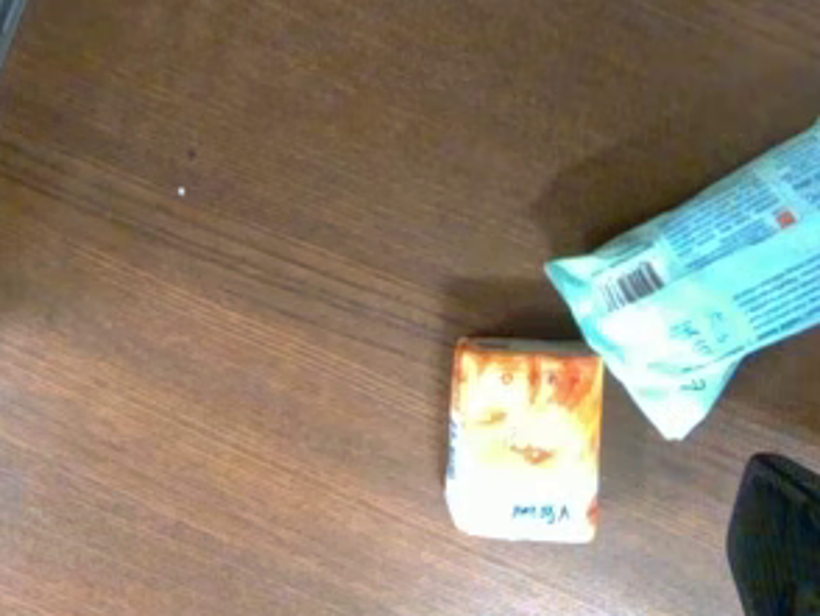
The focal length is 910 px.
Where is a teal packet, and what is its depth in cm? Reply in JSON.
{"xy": [787, 249], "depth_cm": 31.6}
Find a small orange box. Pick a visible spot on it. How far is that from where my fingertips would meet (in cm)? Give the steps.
Where the fingertips would meet: at (284, 513), depth ≈ 9.5 cm
Small orange box: at (528, 386), depth ≈ 34.2 cm
Ahead = object depth - fingertip depth = 34.2 - 9.5 = 24.7 cm
Right of the fingertips ≈ 9.0 cm
Down from the fingertips ≈ 3.9 cm
Distance = √(ahead² + right² + down²) = √(24.7² + 9.0² + 3.9²) = 26.6 cm
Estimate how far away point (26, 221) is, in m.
0.380
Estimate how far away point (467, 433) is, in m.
0.349
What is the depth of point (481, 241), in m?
0.365
